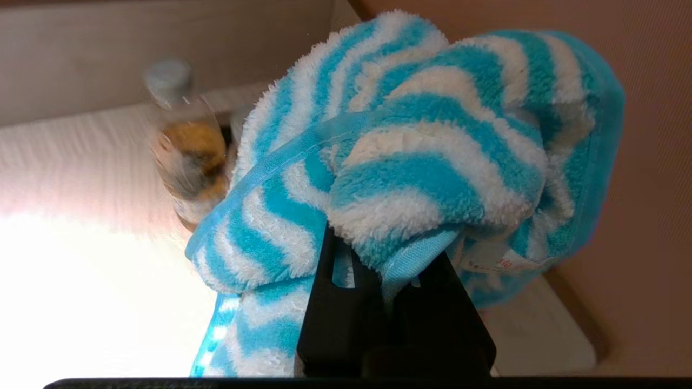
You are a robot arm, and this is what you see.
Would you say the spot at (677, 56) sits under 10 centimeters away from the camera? nope
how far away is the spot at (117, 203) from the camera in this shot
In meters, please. 0.44 meters
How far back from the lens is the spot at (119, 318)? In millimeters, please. 371 millimeters
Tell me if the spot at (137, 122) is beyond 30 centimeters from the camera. yep
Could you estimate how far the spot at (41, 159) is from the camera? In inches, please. 18 inches
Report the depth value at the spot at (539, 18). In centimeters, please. 26 centimeters
